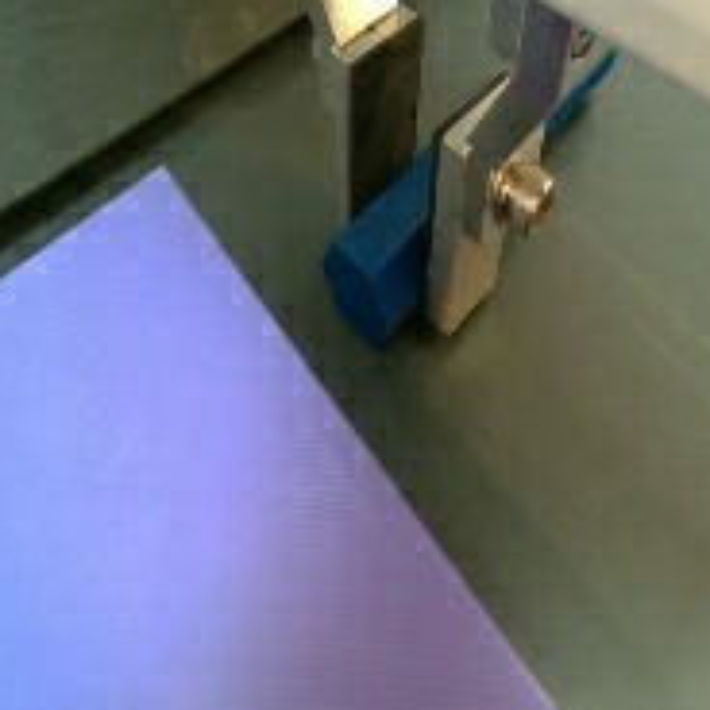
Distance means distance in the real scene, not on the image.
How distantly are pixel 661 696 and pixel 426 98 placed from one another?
136 millimetres

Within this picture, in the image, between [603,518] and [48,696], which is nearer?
[48,696]

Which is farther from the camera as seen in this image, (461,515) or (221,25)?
(221,25)

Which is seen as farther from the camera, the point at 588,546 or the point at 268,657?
the point at 588,546

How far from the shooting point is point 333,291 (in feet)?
0.49

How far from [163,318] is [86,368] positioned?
0.035 ft

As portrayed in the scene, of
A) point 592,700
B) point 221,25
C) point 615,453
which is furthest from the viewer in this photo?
point 221,25

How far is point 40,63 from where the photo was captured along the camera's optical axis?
0.16 m

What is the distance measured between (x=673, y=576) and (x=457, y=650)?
0.08 m

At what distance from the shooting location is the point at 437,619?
0.06 m

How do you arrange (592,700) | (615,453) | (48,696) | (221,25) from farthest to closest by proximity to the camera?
1. (221,25)
2. (615,453)
3. (592,700)
4. (48,696)

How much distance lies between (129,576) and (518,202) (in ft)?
0.29

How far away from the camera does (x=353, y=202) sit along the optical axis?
0.16 m

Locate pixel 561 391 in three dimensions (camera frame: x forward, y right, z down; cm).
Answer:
(13.7, 4.7, 0.6)

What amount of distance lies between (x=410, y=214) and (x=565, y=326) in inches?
1.67

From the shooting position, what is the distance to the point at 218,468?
7.1 cm

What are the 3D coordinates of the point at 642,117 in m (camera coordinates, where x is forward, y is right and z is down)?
(0.177, 0.085, -0.053)

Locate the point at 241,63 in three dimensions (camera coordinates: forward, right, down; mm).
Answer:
(197, -37, -71)

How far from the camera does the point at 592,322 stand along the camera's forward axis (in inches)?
5.71

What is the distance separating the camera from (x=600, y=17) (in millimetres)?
63

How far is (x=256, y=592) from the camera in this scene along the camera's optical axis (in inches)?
2.54

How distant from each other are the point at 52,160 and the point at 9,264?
0.078 feet

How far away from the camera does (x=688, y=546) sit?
0.12 m
